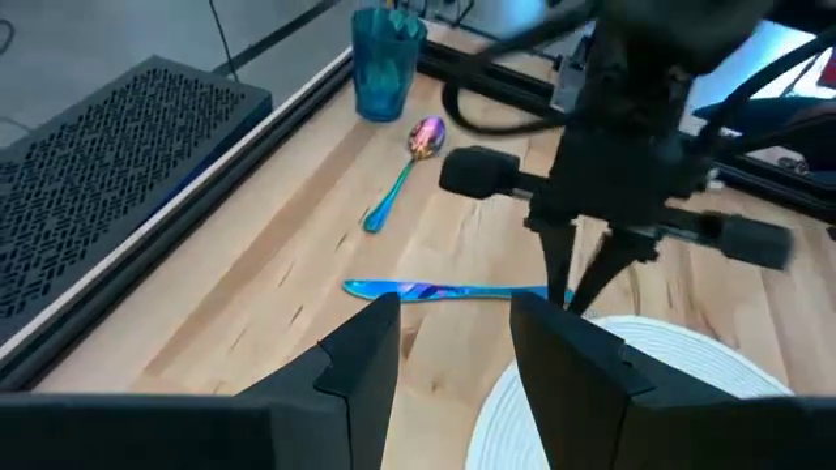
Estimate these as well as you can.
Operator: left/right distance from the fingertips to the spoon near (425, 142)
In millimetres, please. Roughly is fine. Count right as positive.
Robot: -7
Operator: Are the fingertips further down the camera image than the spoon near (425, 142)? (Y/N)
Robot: Y
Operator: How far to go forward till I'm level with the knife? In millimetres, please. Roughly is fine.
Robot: 258
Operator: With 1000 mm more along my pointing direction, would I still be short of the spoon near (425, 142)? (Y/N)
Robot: N
